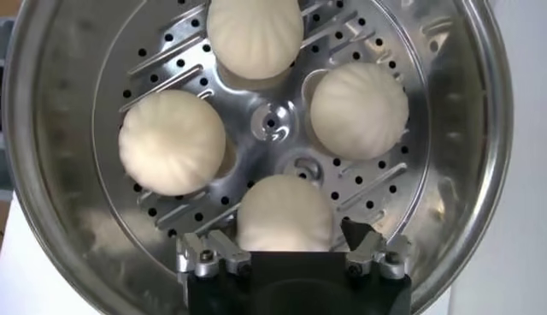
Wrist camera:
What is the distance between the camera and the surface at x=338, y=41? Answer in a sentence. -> The z-distance from the camera to the surface at x=338, y=41 is 240 mm.
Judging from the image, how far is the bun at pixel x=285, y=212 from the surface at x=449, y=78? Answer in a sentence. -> The distance separating the bun at pixel x=285, y=212 and the surface at x=449, y=78 is roughly 161 mm.
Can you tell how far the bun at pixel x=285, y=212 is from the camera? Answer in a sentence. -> The bun at pixel x=285, y=212 lies at roughly 205 mm from the camera.
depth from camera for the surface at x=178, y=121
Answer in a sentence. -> The range from the camera to the surface at x=178, y=121 is 185 mm.
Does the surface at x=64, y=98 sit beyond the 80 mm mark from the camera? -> yes
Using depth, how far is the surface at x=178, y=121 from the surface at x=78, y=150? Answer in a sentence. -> From the surface at x=178, y=121 to the surface at x=78, y=150 it is 84 mm.
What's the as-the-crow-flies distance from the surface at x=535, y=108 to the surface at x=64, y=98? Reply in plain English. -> Straight-line distance, the surface at x=535, y=108 to the surface at x=64, y=98: 472 mm.
